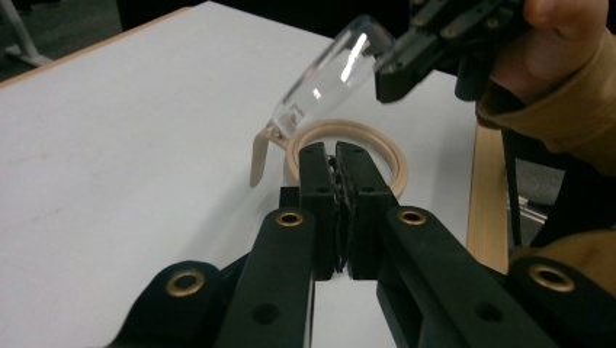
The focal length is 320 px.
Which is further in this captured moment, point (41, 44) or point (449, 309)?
point (41, 44)

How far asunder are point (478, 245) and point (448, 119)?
198 mm

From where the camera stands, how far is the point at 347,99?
0.424 metres

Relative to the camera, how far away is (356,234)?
81 millimetres

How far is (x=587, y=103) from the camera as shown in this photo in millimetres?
237

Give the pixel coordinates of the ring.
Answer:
[392,161]

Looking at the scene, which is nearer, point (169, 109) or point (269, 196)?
point (269, 196)

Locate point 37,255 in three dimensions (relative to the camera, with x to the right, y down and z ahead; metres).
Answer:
(-0.194, 0.058, 0.223)

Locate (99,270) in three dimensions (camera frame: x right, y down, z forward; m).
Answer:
(-0.149, 0.069, 0.223)

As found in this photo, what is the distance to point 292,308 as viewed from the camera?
0.166 ft

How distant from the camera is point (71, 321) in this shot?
0.652 feet

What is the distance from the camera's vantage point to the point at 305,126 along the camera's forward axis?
0.701ft

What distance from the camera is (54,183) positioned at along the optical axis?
267mm

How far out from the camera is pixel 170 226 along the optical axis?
256 mm

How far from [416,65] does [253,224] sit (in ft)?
0.575

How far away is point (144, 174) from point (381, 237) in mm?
271

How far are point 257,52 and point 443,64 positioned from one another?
1.180 feet

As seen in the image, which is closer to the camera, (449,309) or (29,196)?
(449,309)
